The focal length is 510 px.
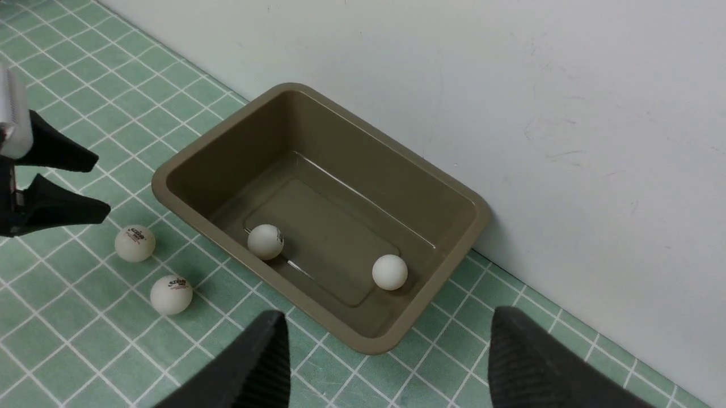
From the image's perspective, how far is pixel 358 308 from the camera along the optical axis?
22.49 inches

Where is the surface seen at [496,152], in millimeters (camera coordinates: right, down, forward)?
(124, -61, 522)

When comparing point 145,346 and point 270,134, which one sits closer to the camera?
point 145,346

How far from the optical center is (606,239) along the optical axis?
1.669 ft

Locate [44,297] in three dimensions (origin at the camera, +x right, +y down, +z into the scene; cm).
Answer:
(-33.8, 8.7, 52.9)

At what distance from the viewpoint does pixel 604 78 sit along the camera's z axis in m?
0.41

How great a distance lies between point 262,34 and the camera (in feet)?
2.04

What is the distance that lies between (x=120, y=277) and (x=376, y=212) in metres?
0.30

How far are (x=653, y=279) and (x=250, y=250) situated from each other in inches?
16.49

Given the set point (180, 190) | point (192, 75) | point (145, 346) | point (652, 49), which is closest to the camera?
point (652, 49)

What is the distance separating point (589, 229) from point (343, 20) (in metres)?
0.33

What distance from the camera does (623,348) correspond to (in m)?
0.59

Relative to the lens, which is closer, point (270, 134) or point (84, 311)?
point (84, 311)

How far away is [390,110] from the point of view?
1.884ft

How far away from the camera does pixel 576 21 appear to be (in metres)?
0.39

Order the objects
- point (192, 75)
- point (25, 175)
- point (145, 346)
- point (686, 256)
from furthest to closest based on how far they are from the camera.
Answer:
point (192, 75) → point (25, 175) → point (145, 346) → point (686, 256)

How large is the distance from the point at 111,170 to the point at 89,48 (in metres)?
0.24

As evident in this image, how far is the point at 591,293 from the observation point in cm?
56.9

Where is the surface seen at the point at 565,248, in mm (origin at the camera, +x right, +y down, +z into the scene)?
(204, 38, 549)

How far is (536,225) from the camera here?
0.55m

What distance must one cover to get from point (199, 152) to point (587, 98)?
1.271 ft

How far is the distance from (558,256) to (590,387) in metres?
0.51
